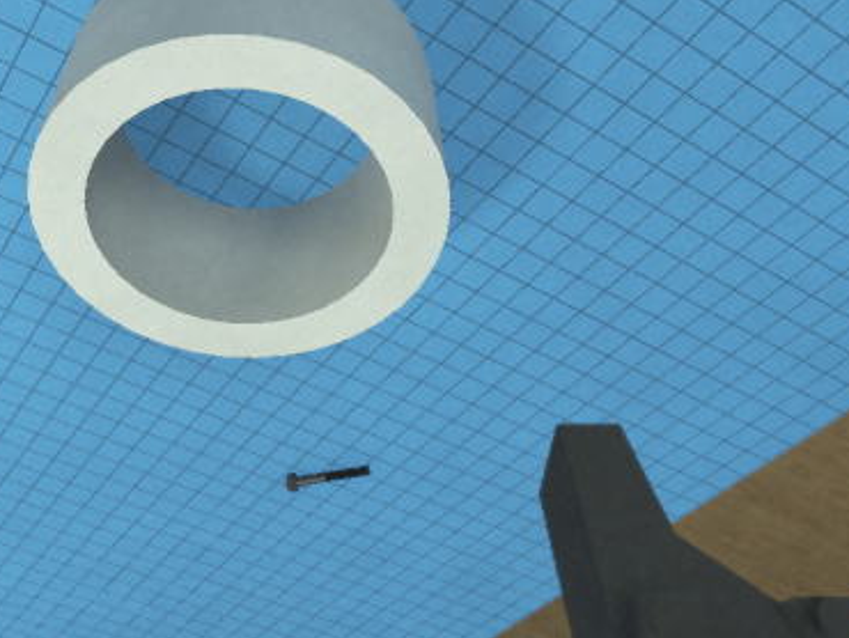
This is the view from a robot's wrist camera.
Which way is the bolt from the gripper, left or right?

Right

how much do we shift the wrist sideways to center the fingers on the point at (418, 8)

4.2cm right

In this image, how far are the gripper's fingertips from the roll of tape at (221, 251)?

17.3cm

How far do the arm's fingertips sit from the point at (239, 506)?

30.6cm

